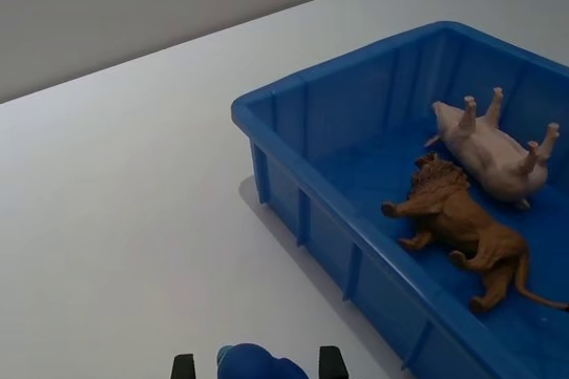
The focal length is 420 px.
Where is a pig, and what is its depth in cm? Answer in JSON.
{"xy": [491, 151], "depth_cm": 24.8}
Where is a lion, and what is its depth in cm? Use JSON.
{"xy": [454, 218], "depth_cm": 22.3}
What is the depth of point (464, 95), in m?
0.287
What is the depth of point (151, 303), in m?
0.242
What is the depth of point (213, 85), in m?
0.397
